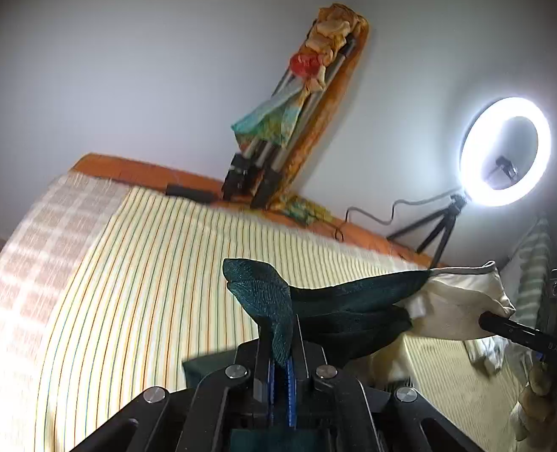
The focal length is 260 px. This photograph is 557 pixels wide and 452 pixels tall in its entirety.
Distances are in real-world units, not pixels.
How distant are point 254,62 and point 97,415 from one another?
44.7 cm

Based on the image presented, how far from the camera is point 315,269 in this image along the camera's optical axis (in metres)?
0.368

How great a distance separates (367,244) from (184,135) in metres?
0.406

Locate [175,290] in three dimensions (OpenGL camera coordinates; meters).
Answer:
(-0.105, -0.064, -0.245)

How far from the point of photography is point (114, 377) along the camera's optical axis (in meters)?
0.151

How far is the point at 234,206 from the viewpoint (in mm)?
406

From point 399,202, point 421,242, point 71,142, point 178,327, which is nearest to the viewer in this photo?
point 178,327

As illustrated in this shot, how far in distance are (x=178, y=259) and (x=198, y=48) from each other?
0.988 ft

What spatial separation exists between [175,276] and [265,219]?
0.192m

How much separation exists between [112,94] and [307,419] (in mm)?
463

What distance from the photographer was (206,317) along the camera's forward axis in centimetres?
23.9

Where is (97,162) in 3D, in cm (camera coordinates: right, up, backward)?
(-30.0, 11.4, -35.1)

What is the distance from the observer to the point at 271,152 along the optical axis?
14.84 inches

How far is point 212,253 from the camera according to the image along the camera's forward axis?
30.7 cm

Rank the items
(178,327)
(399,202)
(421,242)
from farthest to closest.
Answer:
(421,242) > (399,202) > (178,327)

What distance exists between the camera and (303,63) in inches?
10.97

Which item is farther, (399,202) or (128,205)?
(399,202)

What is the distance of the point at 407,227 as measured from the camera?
1.867 ft

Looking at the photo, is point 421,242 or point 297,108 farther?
point 421,242

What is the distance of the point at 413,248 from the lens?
2.055ft

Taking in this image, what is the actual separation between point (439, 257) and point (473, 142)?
0.271 m

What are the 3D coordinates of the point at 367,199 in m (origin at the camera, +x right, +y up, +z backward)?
(0.182, 0.056, -0.516)

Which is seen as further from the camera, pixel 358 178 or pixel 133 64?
pixel 358 178
